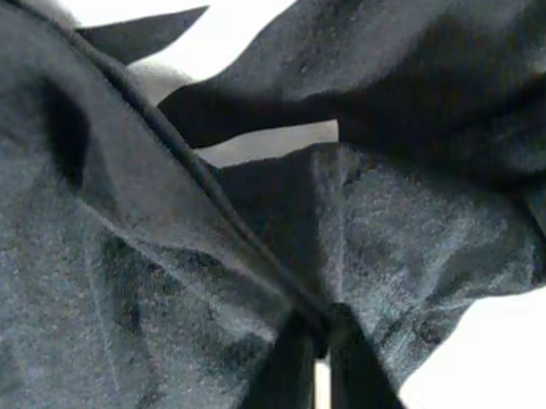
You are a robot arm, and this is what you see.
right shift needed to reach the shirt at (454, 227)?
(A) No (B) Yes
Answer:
(B)
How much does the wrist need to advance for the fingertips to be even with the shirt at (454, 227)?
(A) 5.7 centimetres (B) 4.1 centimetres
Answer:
(B)
